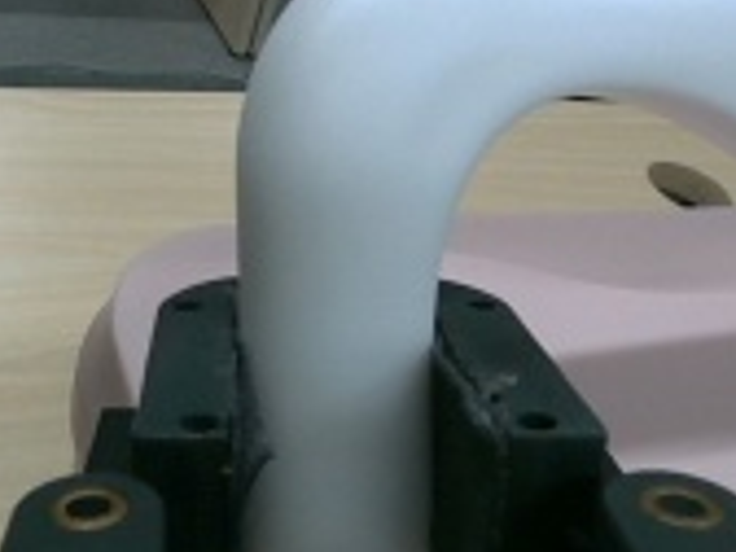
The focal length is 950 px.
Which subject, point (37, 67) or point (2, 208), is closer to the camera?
point (2, 208)

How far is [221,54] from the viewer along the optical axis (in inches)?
67.42

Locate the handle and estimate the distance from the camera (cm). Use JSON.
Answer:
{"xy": [352, 308], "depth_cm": 9.1}

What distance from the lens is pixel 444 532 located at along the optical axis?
93 millimetres

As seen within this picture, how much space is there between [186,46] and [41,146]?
54.28 inches

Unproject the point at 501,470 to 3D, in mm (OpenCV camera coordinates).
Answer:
(10, 16, 78)

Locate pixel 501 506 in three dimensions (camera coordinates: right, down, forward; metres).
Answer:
(0.010, 0.019, 0.078)

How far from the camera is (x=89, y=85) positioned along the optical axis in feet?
4.960

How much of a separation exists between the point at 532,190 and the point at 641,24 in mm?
406

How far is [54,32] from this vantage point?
5.239 ft

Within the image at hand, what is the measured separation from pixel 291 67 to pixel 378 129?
0.010m

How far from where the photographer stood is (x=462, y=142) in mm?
90

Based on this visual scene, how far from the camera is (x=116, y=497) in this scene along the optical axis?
0.069 metres

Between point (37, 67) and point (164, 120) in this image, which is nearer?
point (164, 120)

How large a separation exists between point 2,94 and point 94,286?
125mm

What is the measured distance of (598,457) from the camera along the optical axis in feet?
0.260

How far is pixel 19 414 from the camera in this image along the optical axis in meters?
0.286

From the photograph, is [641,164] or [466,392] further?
[641,164]
